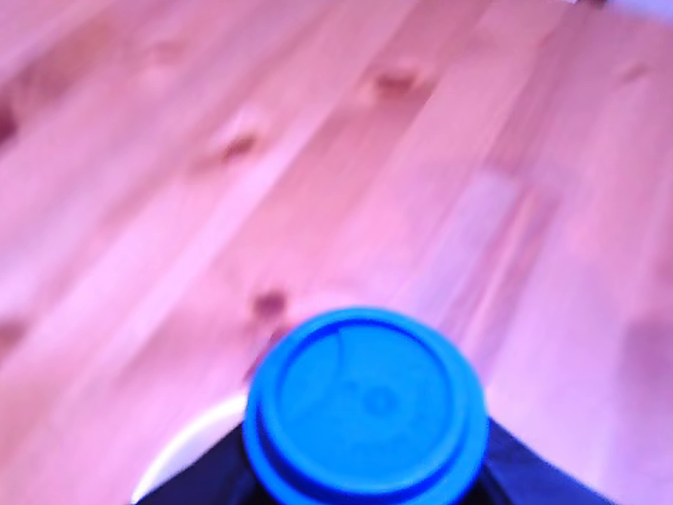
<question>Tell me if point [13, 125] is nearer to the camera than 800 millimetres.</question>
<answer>yes</answer>
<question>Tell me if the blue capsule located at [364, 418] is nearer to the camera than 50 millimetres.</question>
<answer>no</answer>
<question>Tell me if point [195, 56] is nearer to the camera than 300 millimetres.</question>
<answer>no</answer>
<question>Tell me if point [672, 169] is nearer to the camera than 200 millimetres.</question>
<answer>no</answer>
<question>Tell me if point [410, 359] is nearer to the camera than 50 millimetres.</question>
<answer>no</answer>
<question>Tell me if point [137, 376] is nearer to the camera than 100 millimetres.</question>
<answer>no</answer>
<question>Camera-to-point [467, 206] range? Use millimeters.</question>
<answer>approx. 319 millimetres</answer>
